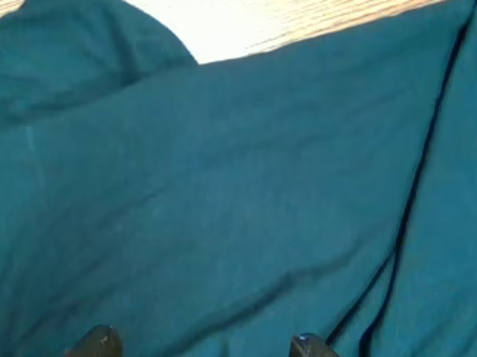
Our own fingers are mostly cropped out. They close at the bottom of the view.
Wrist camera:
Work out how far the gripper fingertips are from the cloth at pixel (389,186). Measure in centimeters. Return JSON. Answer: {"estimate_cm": 30.2}
